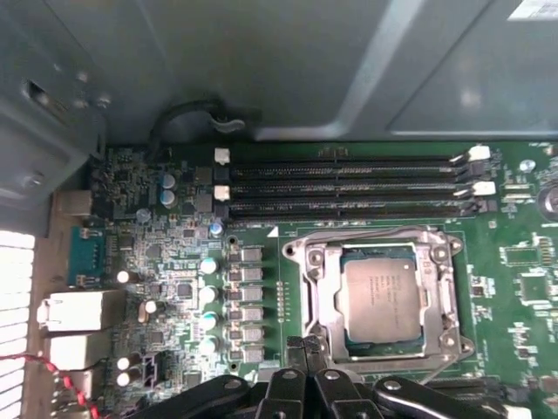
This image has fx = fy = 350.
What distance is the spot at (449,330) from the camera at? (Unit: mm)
approximately 183 millimetres
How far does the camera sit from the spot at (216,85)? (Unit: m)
approximately 0.151 metres
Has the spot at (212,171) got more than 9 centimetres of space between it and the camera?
yes
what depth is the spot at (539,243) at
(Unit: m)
approximately 0.200 metres
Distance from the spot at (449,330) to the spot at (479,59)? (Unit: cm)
approximately 13.3 centimetres
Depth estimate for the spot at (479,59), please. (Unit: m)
approximately 0.132 metres
